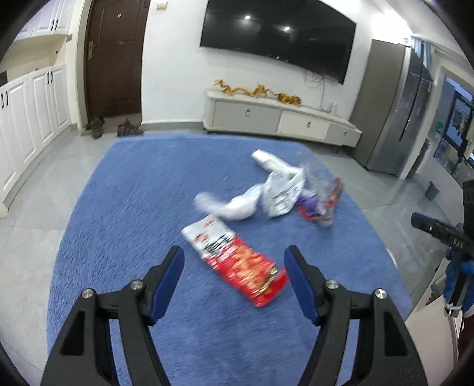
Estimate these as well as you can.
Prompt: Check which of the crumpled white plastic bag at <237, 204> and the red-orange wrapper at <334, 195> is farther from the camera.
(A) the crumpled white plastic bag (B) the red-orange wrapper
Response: B

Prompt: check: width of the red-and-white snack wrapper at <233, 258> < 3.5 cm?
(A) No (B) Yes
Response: A

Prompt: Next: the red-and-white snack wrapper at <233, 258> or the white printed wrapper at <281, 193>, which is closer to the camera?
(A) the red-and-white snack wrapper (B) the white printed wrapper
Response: A

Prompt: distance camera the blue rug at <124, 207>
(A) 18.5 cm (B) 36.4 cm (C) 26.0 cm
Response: C

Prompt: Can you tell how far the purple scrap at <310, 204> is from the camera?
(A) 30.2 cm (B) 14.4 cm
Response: A

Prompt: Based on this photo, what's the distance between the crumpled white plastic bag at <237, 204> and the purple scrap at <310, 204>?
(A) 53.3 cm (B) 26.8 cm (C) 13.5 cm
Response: C

